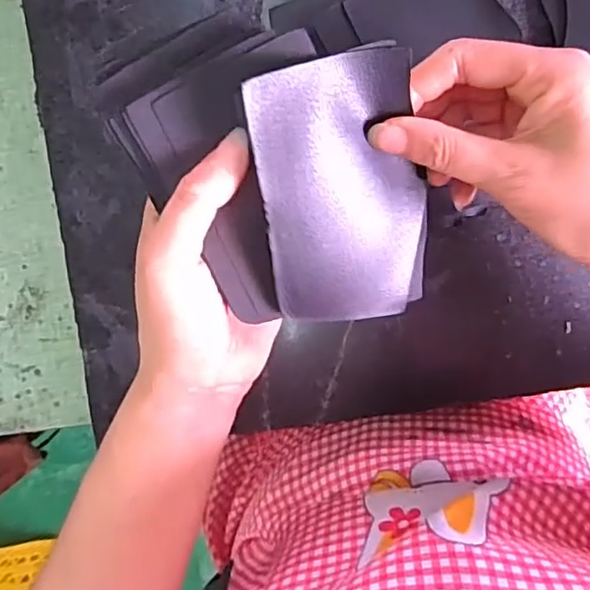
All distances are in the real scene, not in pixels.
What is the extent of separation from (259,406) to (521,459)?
154 millimetres

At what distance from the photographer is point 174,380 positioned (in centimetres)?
25.7

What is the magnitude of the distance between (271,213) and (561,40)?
0.20 m

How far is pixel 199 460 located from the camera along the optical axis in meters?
0.28

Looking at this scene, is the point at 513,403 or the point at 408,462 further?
the point at 513,403

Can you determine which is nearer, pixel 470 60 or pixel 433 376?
pixel 470 60

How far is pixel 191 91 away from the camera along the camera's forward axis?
0.22m

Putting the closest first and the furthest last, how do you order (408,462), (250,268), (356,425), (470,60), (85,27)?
(470,60) → (250,268) → (85,27) → (408,462) → (356,425)

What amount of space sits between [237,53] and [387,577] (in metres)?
0.20

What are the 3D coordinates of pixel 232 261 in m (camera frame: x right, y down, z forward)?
(-0.025, -0.016, 0.253)

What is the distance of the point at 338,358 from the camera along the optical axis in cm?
35.7

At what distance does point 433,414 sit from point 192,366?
19.1cm

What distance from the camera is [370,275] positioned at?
26.1 centimetres

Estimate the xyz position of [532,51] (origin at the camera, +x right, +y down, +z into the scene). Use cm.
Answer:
(9.3, -9.4, 21.1)

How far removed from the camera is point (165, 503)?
0.929 feet

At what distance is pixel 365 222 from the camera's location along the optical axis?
0.25 metres

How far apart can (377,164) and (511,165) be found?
0.179ft

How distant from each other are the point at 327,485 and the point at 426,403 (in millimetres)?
77

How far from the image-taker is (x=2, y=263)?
375mm

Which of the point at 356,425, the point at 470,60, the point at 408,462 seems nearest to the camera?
the point at 470,60

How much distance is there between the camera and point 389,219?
25.4 cm

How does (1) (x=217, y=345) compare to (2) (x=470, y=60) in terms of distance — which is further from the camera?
(1) (x=217, y=345)

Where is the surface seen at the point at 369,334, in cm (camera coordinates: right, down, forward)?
(4.5, 2.0, 35.1)
